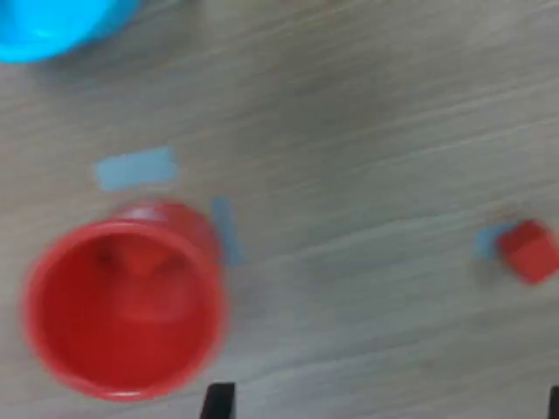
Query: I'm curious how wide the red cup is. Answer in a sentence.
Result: It measures about 9.4 cm.
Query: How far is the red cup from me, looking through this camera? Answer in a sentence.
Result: It's 32.4 cm away.
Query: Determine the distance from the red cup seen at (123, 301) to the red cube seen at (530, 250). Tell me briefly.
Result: Around 23.7 cm, point to point.
